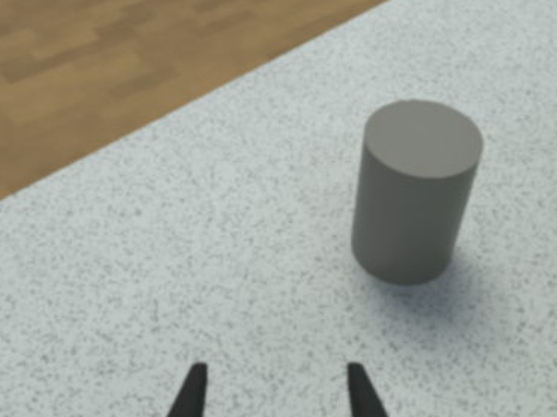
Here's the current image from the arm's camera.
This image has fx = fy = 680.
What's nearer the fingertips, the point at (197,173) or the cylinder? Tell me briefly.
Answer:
closer: the cylinder
